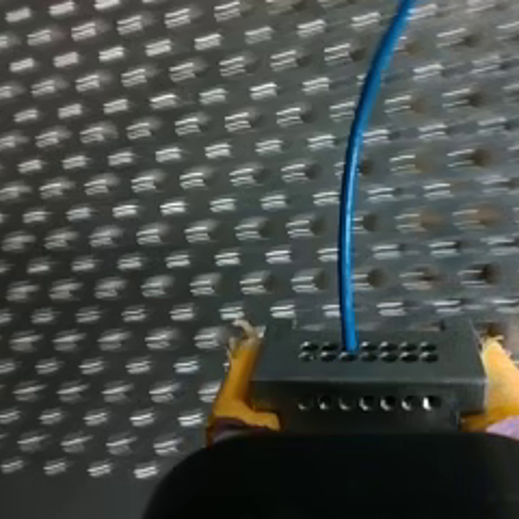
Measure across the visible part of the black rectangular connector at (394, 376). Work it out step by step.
Physical size ≈ 4.2 cm
Endpoints: (251, 376), (485, 376)
Size in the image = 485 − 251 = 234 px
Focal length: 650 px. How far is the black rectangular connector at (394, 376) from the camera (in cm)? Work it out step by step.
Depth = focal length × physical size / size in the image = 650 × 4.2 / 234 = 11.7 cm
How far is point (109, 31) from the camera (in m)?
0.250
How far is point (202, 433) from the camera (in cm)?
24.2
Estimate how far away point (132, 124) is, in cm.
24.7
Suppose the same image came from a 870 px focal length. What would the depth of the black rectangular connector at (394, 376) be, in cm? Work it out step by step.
Depth = focal length × physical size / size in the image = 870 × 4.2 / 234 = 15.6 cm
